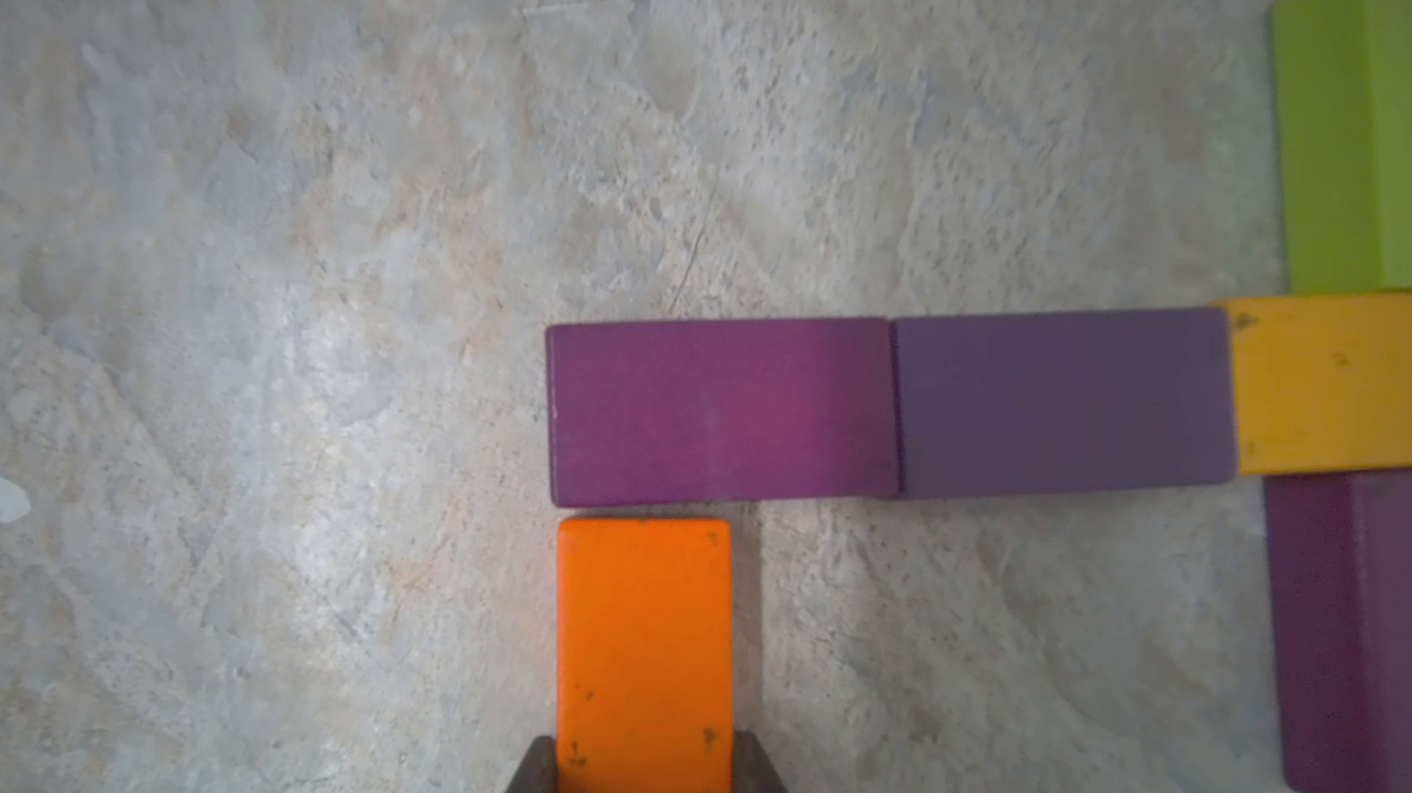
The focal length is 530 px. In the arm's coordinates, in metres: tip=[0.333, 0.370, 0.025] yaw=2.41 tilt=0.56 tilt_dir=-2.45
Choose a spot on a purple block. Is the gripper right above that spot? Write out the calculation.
Purple block: at (721, 411)
Spot straight below the gripper: (641, 758)
Error right in the image ≈ 0.013 m
Error up in the image ≈ 0.057 m
Image right, in the arm's axes = (cos(yaw), sin(yaw)) = (cos(2.41), sin(2.41)) = (-0.744, 0.668)
Image up, in the arm's axes = (-sin(yaw), cos(yaw)) = (-0.668, -0.744)
Move = error right · image right + error up · image up = 0.013 · (-0.744, 0.668) + 0.057 · (-0.668, -0.744) = (-0.048, -0.034) m
Target = tip + move = (0.333, 0.370) + (-0.048, -0.034) = (0.285, 0.336) m
Length of the move = √((-0.048)² + (-0.034)²) = 0.059 m
Lined up (within 0.02 m)? 0.059 ≥ 0.02, so no
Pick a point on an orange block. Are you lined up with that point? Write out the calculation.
Orange block: at (644, 650)
Spot straight below the gripper: (641, 758)
Error right in the image ≈ 0.000 m
Error up in the image ≈ 0.020 m
Image right, in the arm's axes = (cos(yaw), sin(yaw)) = (cos(2.41), sin(2.41)) = (-0.744, 0.668)
Image up, in the arm's axes = (-sin(yaw), cos(yaw)) = (-0.668, -0.744)
Move = error right · image right + error up · image up = 0.000 · (-0.744, 0.668) + 0.020 · (-0.668, -0.744) = (-0.013, -0.015) m
Target = tip + move = (0.333, 0.370) + (-0.013, -0.015) = (0.320, 0.355) m
Length of the move = √((-0.013)² + (-0.015)²) = 0.01985 m
Lined up (within 0.02 m)? 0.01985 < 0.02, so yes
